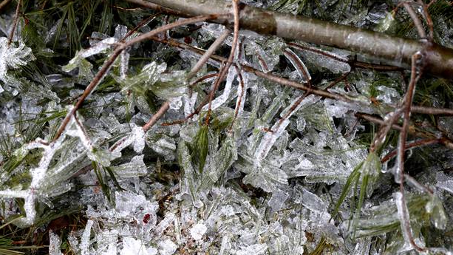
| sensor-to-forked twig at <114, 58> distance (inches) | 28.1 |
